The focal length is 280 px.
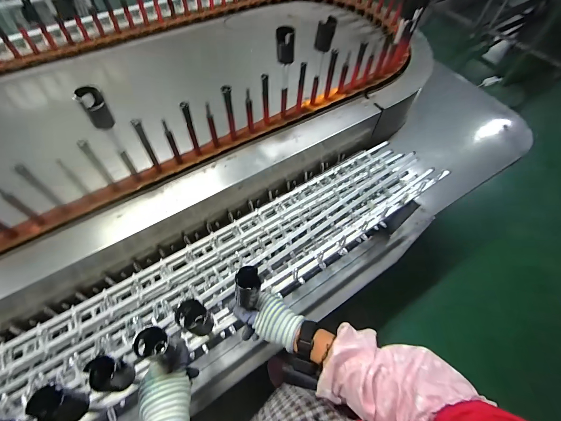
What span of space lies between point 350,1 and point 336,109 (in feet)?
2.240

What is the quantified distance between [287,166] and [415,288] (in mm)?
1106

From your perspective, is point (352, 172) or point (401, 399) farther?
point (352, 172)

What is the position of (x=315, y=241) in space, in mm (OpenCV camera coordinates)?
(95, 84, 761)

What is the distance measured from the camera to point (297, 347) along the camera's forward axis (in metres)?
0.453

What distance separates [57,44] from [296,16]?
0.848 m

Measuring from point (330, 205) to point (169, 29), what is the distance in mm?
905

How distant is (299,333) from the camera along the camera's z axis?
1.484ft

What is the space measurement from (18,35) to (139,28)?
0.348 m

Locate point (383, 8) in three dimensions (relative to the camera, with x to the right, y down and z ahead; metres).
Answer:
(0.413, -0.806, 1.126)

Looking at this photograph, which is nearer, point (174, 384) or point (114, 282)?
point (174, 384)

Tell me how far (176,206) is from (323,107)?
0.497m

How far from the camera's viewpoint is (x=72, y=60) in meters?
0.944

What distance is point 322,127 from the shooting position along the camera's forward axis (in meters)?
0.815

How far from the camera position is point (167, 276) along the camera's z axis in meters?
0.671

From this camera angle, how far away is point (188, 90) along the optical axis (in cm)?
121.0

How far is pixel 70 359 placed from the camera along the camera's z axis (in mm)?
579

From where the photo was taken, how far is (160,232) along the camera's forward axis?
0.729 metres

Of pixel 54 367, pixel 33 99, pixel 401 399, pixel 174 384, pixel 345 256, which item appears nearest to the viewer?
pixel 401 399

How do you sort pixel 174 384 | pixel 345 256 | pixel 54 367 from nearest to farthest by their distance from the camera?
pixel 174 384 → pixel 54 367 → pixel 345 256

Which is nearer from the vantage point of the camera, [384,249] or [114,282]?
[114,282]

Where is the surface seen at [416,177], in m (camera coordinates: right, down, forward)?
(0.420, -0.101, 0.875)

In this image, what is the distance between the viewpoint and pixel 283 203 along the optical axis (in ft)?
2.648
